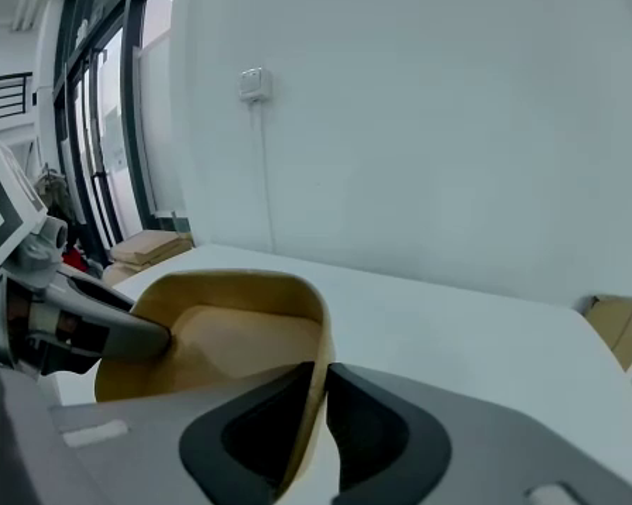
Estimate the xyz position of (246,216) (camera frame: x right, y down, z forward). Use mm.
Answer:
(-228, -118, 679)

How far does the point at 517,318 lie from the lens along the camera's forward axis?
11.72 inches

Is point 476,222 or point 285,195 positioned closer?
point 476,222

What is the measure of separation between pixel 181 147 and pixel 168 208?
878 mm

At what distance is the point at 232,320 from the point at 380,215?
459 millimetres

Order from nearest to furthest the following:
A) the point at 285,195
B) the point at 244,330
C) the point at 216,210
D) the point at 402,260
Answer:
the point at 244,330 → the point at 402,260 → the point at 285,195 → the point at 216,210

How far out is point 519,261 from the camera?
41.8 centimetres

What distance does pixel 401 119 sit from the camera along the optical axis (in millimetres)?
422

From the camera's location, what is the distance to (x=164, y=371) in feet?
0.460

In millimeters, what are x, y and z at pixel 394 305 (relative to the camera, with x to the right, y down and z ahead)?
(151, 102, 388)

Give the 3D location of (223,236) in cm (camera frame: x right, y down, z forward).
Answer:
(-33.7, -6.1, 75.0)

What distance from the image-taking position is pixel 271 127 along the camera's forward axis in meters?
0.540

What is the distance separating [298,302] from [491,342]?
1.113 feet

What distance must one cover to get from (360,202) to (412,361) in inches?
15.40

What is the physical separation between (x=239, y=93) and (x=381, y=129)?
0.405m

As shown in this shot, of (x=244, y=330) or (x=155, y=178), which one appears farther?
(x=155, y=178)

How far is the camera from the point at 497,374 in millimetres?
213

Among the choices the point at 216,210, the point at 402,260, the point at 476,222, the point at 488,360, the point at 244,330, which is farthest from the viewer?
the point at 216,210

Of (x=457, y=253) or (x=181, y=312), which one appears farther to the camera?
(x=457, y=253)

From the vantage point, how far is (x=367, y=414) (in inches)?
2.70

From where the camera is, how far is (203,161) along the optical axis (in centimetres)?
65.8

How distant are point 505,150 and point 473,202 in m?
0.145

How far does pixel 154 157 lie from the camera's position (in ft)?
3.925
